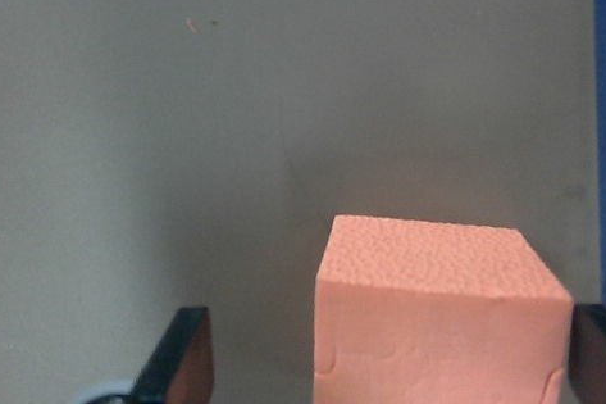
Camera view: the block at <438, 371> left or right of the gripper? right
